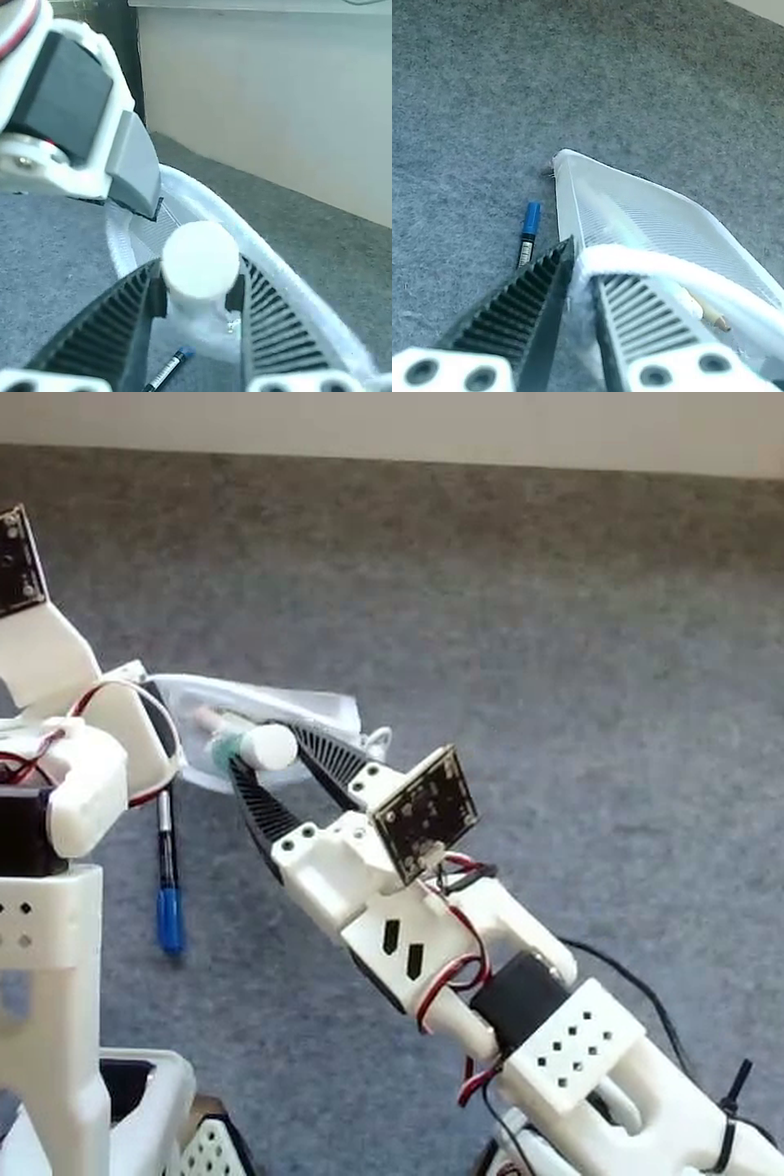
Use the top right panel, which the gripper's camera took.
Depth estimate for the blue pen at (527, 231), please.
30.0 centimetres

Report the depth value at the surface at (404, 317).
26.5 centimetres

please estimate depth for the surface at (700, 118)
37.5 centimetres

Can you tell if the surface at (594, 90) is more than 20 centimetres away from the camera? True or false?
true

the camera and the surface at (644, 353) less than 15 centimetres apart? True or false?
true

